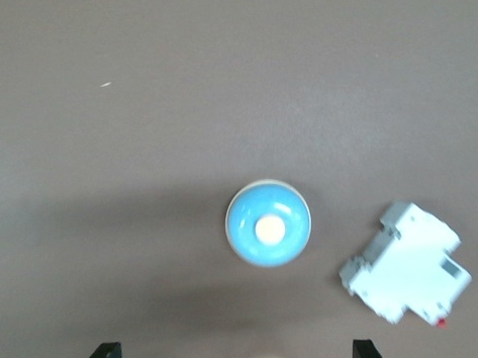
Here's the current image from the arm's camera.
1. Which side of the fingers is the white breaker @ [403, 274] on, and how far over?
10.9 centimeters to the right
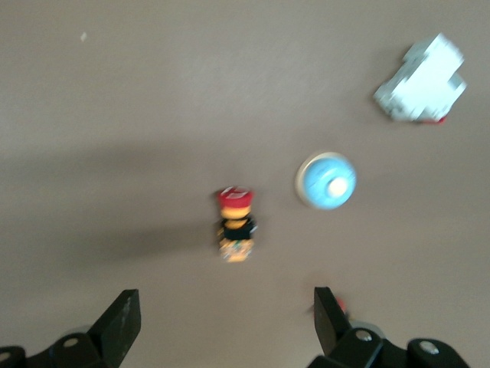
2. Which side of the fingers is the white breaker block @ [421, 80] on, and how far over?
19.7 centimeters to the right
